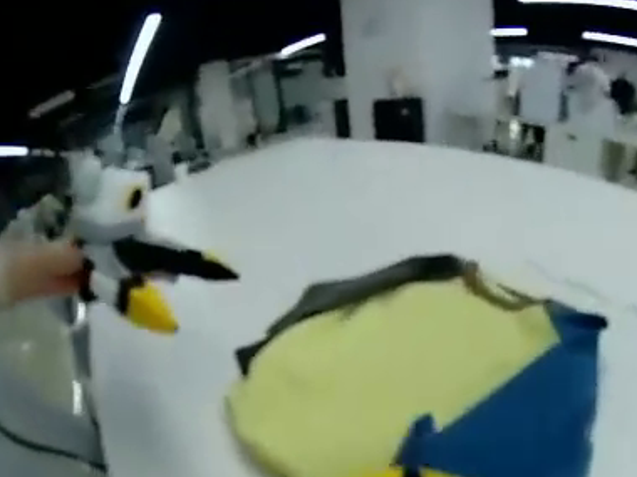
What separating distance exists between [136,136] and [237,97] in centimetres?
170.5

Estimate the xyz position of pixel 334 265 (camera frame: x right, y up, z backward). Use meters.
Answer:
(0.024, -0.040, -0.521)

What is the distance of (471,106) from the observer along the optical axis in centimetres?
242.6

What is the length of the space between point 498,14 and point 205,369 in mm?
5653

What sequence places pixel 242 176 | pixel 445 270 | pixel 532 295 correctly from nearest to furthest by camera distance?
pixel 532 295, pixel 445 270, pixel 242 176

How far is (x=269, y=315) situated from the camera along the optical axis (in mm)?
439

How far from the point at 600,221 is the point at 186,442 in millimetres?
728

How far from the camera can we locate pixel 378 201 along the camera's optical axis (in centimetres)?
73.0

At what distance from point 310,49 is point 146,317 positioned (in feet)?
17.234

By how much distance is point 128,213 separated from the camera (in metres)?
0.311

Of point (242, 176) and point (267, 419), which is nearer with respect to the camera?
point (267, 419)

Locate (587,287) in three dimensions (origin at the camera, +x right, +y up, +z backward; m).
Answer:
(0.340, -0.050, -0.350)

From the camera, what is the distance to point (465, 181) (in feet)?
2.547

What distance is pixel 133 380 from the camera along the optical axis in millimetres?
383

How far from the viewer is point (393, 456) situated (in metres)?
0.220

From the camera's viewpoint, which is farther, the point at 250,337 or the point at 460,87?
the point at 460,87

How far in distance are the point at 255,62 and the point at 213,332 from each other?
567.1 centimetres

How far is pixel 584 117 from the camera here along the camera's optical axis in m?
1.716

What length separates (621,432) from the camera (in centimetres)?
17.4

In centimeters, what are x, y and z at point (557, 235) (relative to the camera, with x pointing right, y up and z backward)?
(38.6, 2.0, -48.2)

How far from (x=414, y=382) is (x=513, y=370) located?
0.309 feet

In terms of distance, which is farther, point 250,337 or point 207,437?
point 250,337

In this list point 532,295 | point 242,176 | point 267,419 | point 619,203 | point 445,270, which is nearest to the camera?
point 267,419
